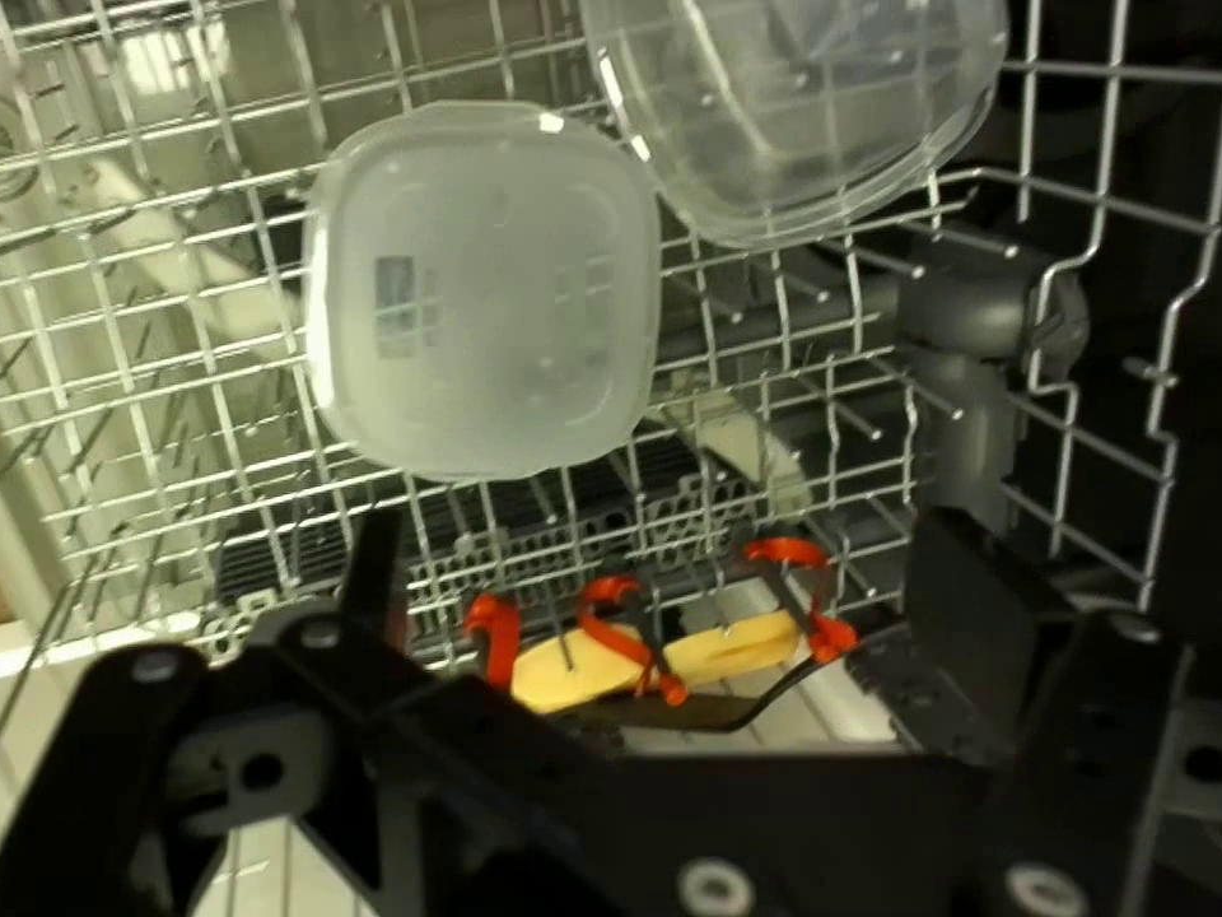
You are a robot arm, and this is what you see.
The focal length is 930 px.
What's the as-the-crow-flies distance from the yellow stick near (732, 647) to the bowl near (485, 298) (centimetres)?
30cm
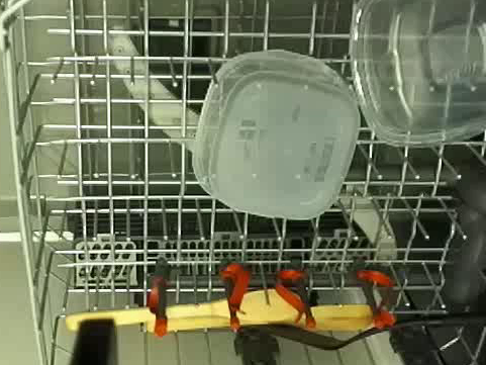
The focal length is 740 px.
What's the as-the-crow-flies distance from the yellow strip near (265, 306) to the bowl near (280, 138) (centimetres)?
27cm
